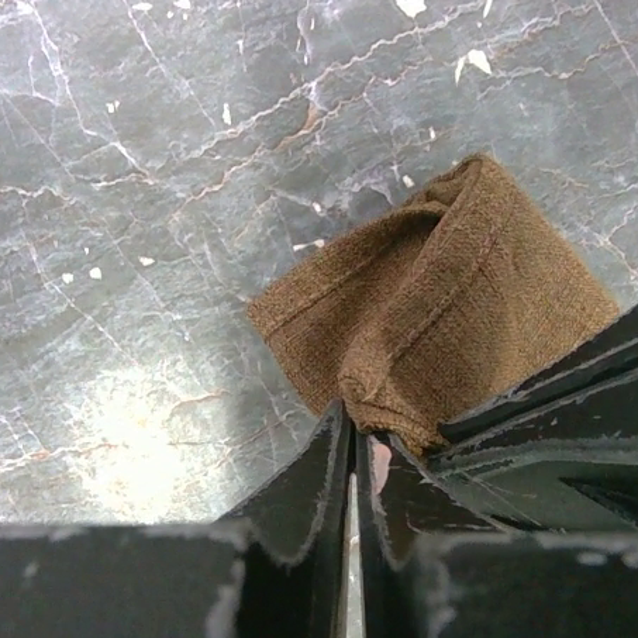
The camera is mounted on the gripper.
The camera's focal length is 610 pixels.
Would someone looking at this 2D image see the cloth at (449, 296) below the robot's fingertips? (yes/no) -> no
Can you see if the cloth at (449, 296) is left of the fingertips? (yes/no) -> no
